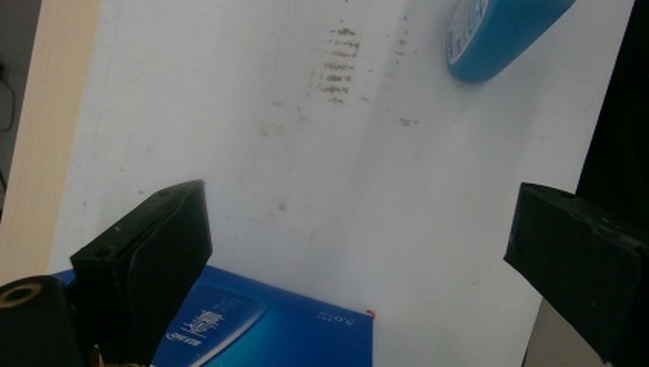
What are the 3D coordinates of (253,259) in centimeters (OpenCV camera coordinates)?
(-7.2, 7.6, 33.5)

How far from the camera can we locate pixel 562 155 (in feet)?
0.970

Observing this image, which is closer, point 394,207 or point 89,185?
point 394,207

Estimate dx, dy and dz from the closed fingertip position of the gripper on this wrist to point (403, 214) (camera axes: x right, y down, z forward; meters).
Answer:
(0.065, 0.022, 0.201)

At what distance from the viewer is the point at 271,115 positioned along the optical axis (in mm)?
329

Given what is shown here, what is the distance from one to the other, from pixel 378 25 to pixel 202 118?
0.196m

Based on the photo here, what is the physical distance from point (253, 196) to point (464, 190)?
203 millimetres

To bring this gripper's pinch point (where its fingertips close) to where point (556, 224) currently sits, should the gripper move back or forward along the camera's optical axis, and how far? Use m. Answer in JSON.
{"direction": "back", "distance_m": 0.038}

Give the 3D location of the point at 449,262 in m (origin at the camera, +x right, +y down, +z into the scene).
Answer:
(0.116, 0.073, 0.310)

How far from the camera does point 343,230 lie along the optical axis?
322 millimetres

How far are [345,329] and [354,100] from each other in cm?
20.7

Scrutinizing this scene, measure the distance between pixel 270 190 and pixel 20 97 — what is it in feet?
4.293

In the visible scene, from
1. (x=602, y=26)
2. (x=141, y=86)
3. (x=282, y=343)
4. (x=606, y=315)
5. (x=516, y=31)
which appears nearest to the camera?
(x=606, y=315)

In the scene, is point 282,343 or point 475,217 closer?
point 282,343

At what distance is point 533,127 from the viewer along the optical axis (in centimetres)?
29.8

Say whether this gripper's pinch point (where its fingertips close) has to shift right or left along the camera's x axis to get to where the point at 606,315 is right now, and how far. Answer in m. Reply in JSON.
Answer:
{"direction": "right", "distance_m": 0.045}

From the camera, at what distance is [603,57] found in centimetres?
28.9

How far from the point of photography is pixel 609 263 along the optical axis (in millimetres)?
62

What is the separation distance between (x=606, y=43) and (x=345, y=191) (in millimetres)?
264

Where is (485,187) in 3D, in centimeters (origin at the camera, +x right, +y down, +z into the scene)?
(14.8, 0.3, 30.4)

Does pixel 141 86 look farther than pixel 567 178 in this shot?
Yes

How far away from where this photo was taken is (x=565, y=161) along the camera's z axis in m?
0.295

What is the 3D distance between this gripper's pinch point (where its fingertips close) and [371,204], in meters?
0.208

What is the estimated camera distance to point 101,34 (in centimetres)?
35.0

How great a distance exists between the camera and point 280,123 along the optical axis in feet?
1.075

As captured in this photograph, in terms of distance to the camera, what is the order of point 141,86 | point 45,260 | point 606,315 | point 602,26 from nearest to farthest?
point 606,315 → point 602,26 → point 141,86 → point 45,260

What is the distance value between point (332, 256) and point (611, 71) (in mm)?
299
